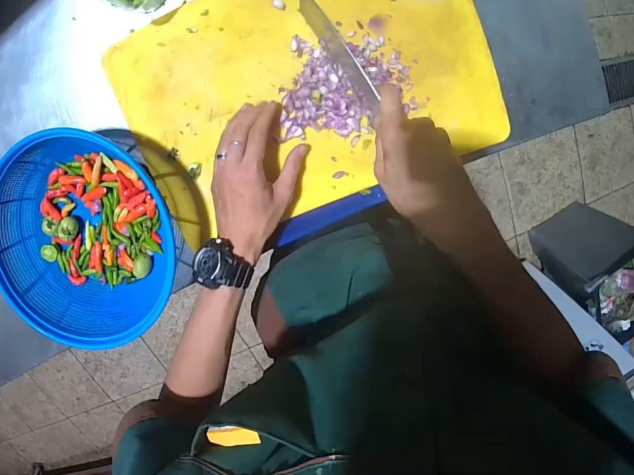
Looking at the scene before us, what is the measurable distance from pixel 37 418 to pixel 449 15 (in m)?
2.41

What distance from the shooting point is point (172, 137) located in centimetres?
43.0

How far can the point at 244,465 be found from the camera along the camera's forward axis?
0.768 ft

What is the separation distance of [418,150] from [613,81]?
5.322ft

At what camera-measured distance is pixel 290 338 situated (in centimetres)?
40.6

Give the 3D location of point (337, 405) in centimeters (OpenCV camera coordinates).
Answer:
(1.3, 10.8, 23.3)

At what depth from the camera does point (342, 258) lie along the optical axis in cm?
43.4

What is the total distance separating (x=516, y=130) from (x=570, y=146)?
112.8 centimetres

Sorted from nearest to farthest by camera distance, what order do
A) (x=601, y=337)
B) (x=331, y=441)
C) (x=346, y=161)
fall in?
(x=331, y=441), (x=346, y=161), (x=601, y=337)

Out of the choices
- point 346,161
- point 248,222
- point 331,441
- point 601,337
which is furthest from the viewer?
point 601,337

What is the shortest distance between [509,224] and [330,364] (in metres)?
1.36

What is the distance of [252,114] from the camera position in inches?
15.84

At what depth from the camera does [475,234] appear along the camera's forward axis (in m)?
0.29

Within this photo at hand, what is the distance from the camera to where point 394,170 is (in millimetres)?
314

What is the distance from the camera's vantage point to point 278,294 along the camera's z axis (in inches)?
18.08

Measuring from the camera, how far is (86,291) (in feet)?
1.55

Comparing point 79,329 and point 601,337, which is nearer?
point 79,329

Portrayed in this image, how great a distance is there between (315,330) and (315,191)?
0.552 feet

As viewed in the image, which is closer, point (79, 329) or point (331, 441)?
point (331, 441)

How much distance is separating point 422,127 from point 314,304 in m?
0.21

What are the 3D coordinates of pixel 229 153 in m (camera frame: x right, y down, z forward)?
(-0.093, -0.090, 0.397)

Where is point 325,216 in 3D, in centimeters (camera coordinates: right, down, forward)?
(1.1, -2.6, 48.3)
